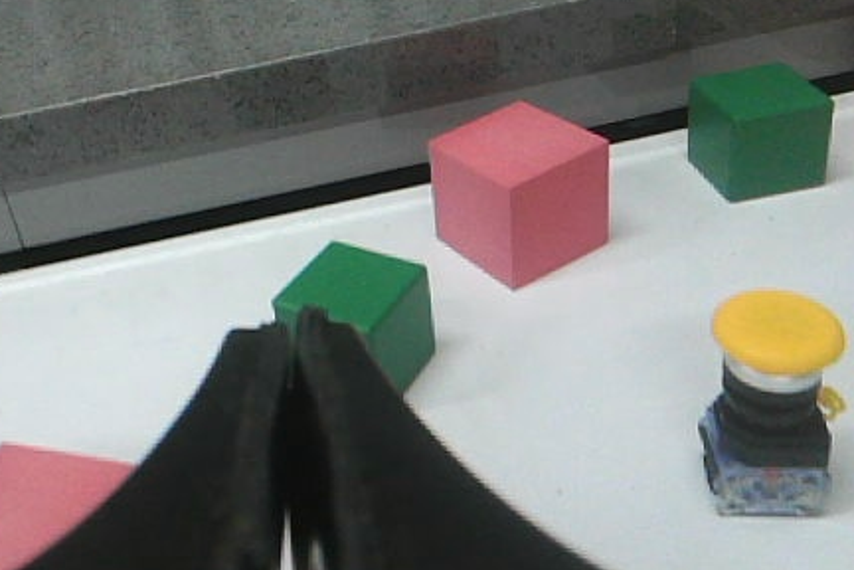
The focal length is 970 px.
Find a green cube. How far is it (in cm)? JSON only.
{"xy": [372, 291], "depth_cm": 40.0}
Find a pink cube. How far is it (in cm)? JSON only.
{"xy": [516, 173], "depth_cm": 44.2}
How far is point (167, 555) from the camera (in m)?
0.07
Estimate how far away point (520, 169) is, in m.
0.45
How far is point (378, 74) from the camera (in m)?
0.52
